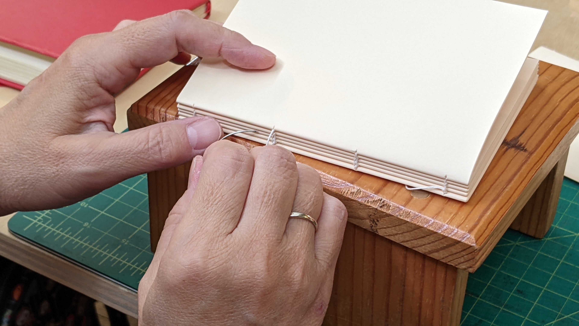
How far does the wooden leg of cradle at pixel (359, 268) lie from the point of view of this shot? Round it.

about 43 centimetres

